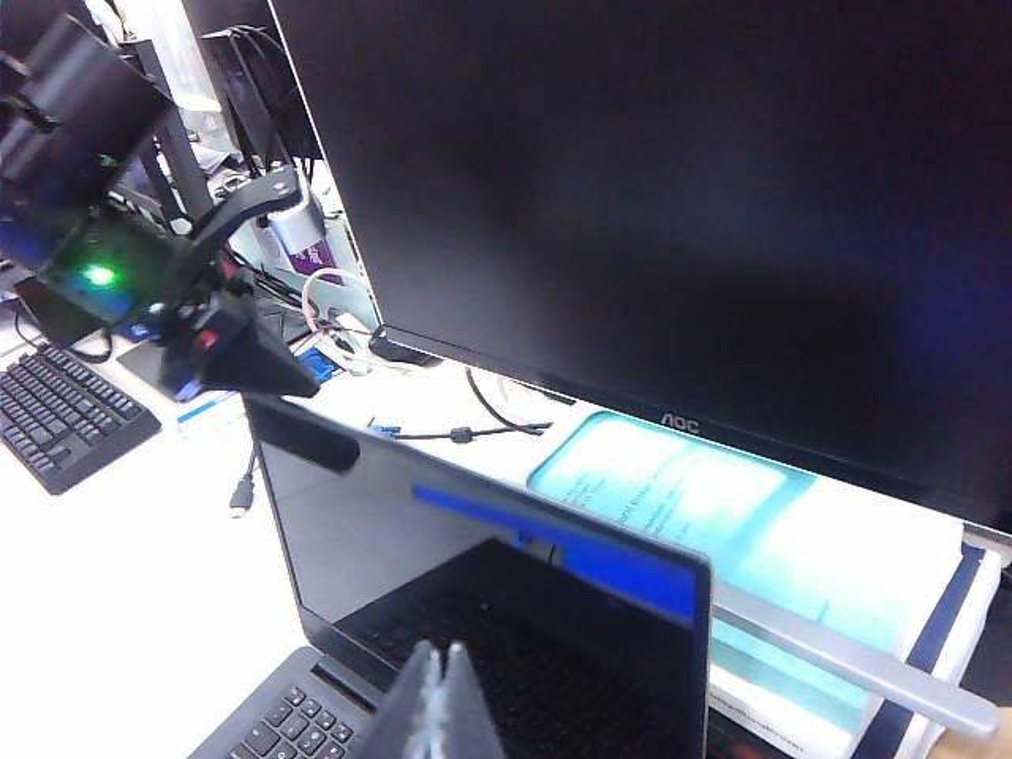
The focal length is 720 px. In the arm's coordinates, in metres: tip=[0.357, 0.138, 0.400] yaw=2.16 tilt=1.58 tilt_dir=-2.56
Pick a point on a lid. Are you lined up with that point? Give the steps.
Lid: pixel (522, 587)
Where the gripper would land if lowered vertically: below the picture
Gap right in the picture ≈ -0.023 m
Gap up in the picture ≈ 0.186 m
Picture right, in the arm's axes = (cos(yaw), sin(yaw)) = (cos(2.16), sin(2.16)) = (-0.556, 0.831)
Picture up, in the arm's axes = (-sin(yaw), cos(yaw)) = (-0.831, -0.556)
Move = gap right × picture right + gap up × picture up = -0.023 × (-0.556, 0.831) + 0.186 × (-0.831, -0.556) = (-0.142, -0.123) m
Target = tip + move = (0.357, 0.138) + (-0.142, -0.123) = (0.215, 0.015) m
Length of the move = √((-0.142)² + (-0.123)²) = 0.188 m
Lined up (within 0.02 m)? 0.188 ≥ 0.02, so no
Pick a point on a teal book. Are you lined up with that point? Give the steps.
Teal book: pixel (680, 492)
Where the gripper would land if lowered vertically: below the picture
Gap right in the picture ≈ 0.073 m
Gap up in the picture ≈ 0.313 m
Picture right, in the arm's axes = (cos(yaw), sin(yaw)) = (cos(2.16), sin(2.16)) = (-0.556, 0.831)
Picture up, in the arm's axes = (-sin(yaw), cos(yaw)) = (-0.831, -0.556)
Move = gap right × picture right + gap up × picture up = 0.073 × (-0.556, 0.831) + 0.313 × (-0.831, -0.556) = (-0.301, -0.113) m
Target = tip + move = (0.357, 0.138) + (-0.301, -0.113) = (0.056, 0.025) m
Length of the move = √((-0.301)² + (-0.113)²) = 0.322 m
Lined up (within 0.02 m)? 0.322 ≥ 0.02, so no
